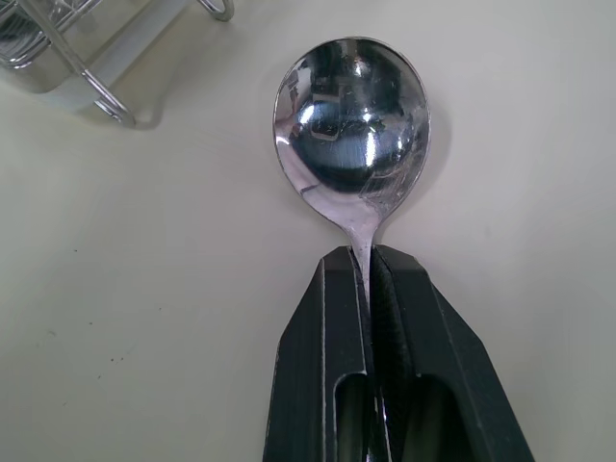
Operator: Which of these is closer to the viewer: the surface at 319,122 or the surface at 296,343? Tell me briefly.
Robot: Looks like the surface at 296,343.
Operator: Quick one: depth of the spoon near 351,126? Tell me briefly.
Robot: 10.1 cm, roughly.
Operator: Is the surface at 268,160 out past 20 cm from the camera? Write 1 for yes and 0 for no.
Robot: 0
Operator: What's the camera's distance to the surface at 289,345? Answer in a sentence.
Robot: I'd estimate 6.4 cm.
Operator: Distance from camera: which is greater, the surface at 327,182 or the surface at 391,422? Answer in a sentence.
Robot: I'd go with the surface at 327,182.
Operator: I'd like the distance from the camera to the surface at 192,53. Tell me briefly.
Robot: Around 12.6 cm.
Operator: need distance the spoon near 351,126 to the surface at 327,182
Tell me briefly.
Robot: Straight line: 1.6 cm.
